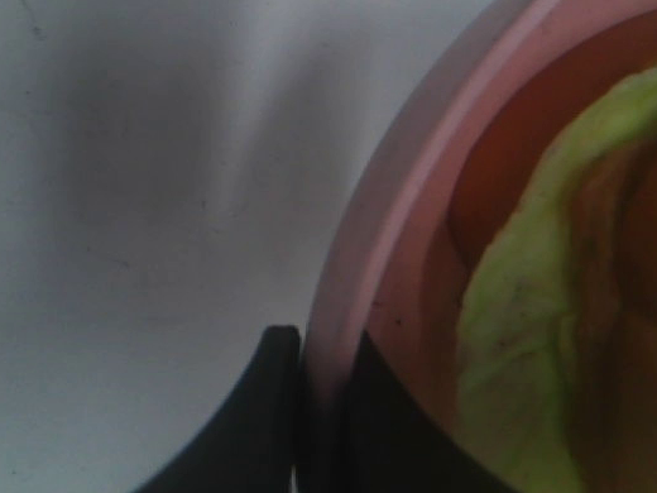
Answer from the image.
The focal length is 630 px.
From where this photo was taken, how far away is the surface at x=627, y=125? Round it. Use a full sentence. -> The estimated depth of the surface at x=627, y=125 from the camera is 4in.
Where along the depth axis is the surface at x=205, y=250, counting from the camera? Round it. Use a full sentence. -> From where the picture was taken, the surface at x=205, y=250 is about 8in away.
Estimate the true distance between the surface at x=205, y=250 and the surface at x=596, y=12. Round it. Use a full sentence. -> The straight-line distance between the surface at x=205, y=250 and the surface at x=596, y=12 is 5in.
